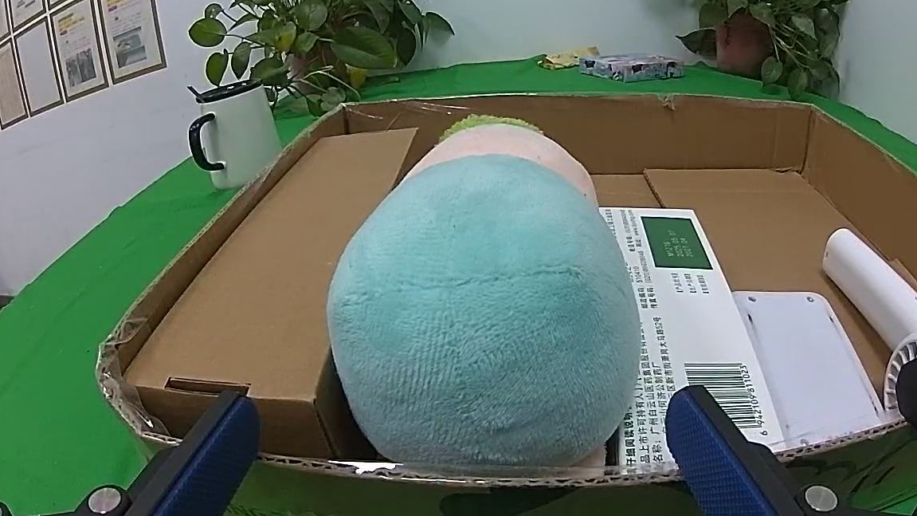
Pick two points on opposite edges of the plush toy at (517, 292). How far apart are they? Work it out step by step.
Real size ≈ 7.9 cm
Edges: (330, 292), (632, 292)
Size in the image = 632 − 330 = 302 px
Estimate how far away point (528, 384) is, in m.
0.111
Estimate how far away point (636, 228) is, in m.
0.259
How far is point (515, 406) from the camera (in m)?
0.111
